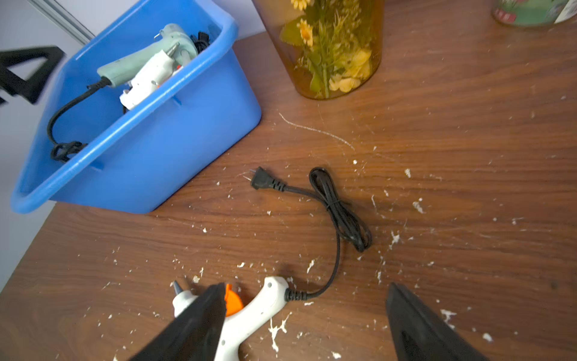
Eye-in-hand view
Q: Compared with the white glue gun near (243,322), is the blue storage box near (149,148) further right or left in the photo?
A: left
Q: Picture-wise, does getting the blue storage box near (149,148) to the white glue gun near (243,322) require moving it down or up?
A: down
